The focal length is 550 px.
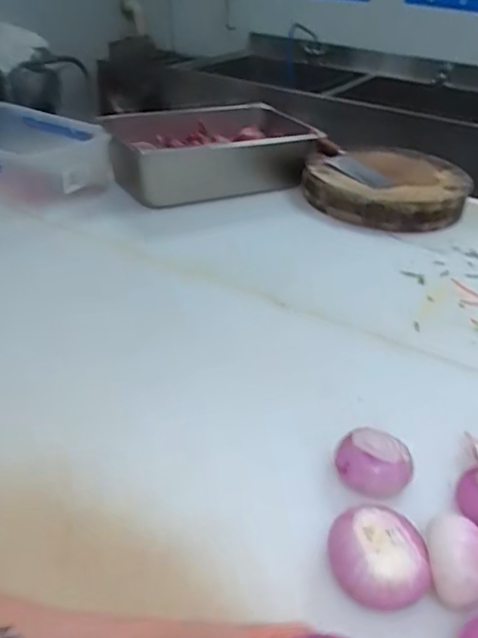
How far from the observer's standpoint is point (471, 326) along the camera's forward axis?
96.7cm

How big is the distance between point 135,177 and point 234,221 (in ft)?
0.96

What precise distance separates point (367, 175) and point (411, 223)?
0.17 metres

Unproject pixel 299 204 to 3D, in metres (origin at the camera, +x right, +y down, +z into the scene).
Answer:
(0.149, -0.281, 1.348)

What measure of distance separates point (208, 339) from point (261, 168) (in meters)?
0.60

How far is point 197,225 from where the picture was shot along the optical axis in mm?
1184

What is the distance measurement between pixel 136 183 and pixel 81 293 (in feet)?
1.24

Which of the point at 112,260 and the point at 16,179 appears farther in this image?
the point at 16,179

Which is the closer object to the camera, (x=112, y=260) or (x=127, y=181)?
(x=112, y=260)

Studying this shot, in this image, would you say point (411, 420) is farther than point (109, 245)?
No

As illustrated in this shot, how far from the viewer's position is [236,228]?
1.18 meters

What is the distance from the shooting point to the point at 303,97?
6.911 ft

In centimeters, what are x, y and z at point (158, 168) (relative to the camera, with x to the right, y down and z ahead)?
(-19.0, -35.6, 129.3)

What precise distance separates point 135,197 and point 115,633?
112.8cm

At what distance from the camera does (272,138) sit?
130.4cm

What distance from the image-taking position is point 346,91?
8.402 feet

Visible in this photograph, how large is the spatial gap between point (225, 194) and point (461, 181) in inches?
22.42

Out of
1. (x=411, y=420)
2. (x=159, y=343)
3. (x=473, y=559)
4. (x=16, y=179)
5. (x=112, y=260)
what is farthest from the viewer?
(x=16, y=179)

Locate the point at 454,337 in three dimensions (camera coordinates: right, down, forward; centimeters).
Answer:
(36.5, 3.1, 93.3)

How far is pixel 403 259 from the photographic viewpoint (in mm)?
1149

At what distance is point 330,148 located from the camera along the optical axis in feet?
4.67

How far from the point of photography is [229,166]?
1322 millimetres

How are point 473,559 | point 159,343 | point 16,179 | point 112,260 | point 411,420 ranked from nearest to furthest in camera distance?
1. point 473,559
2. point 411,420
3. point 159,343
4. point 112,260
5. point 16,179
